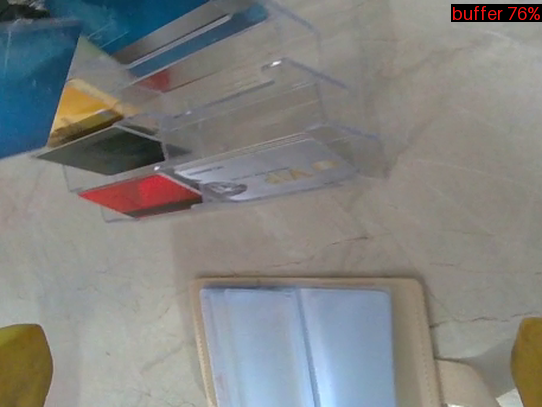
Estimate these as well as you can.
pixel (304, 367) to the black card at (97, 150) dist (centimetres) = 17
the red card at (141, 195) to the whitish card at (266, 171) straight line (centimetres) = 10
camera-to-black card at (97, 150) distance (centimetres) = 27
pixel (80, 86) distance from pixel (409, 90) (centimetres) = 16
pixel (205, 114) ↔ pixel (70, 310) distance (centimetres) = 28
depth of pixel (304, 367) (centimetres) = 27
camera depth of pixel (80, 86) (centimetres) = 22
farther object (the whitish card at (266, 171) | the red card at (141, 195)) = red card
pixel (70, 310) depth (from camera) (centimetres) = 43
